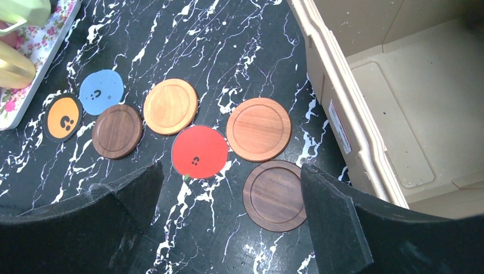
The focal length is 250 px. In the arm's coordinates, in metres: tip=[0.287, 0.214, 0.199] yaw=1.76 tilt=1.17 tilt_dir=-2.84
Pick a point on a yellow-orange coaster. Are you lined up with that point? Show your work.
Yellow-orange coaster: at (170, 107)
Where the gripper would land if lowered straight down: (270, 190)
Error right in the image ~ -0.148 m
Error up in the image ~ 0.128 m
Image right, in the arm's axes = (cos(yaw), sin(yaw)) = (cos(1.76), sin(1.76)) = (-0.188, 0.982)
Image up, in the arm's axes = (-sin(yaw), cos(yaw)) = (-0.982, -0.188)
Move = error right * image right + error up * image up = -0.148 * (-0.188, 0.982) + 0.128 * (-0.982, -0.188) = (-0.098, -0.169) m
New position = tip + move = (0.287, 0.214) + (-0.098, -0.169) = (0.189, 0.045) m
Distance to move = sqrt((-0.098)**2 + (-0.169)**2) = 0.195 m
Lined up (within 0.02 m)? 0.195 >= 0.02, so no
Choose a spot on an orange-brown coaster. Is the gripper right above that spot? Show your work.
Orange-brown coaster: at (259, 121)
Where the gripper would land if lowered straight down: (270, 190)
Error right in the image ~ -0.012 m
Error up in the image ~ 0.093 m
Image right, in the arm's axes = (cos(yaw), sin(yaw)) = (cos(1.76), sin(1.76)) = (-0.188, 0.982)
Image up, in the arm's axes = (-sin(yaw), cos(yaw)) = (-0.982, -0.188)
Move = error right * image right + error up * image up = -0.012 * (-0.188, 0.982) + 0.093 * (-0.982, -0.188) = (-0.089, -0.029) m
New position = tip + move = (0.287, 0.214) + (-0.089, -0.029) = (0.198, 0.185) m
Distance to move = sqrt((-0.089)**2 + (-0.029)**2) = 0.094 m
Lined up (within 0.02 m)? 0.094 >= 0.02, so no
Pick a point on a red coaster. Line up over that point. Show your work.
Red coaster: at (200, 148)
Where the gripper would land if lowered straight down: (270, 190)
Error right in the image ~ -0.099 m
Error up in the image ~ 0.062 m
Image right, in the arm's axes = (cos(yaw), sin(yaw)) = (cos(1.76), sin(1.76)) = (-0.188, 0.982)
Image up, in the arm's axes = (-sin(yaw), cos(yaw)) = (-0.982, -0.188)
Move = error right * image right + error up * image up = -0.099 * (-0.188, 0.982) + 0.062 * (-0.982, -0.188) = (-0.042, -0.109) m
New position = tip + move = (0.287, 0.214) + (-0.042, -0.109) = (0.245, 0.105) m
Distance to move = sqrt((-0.042)**2 + (-0.109)**2) = 0.117 m
Lined up before moving (within 0.02 m)? 0.117 >= 0.02, so no
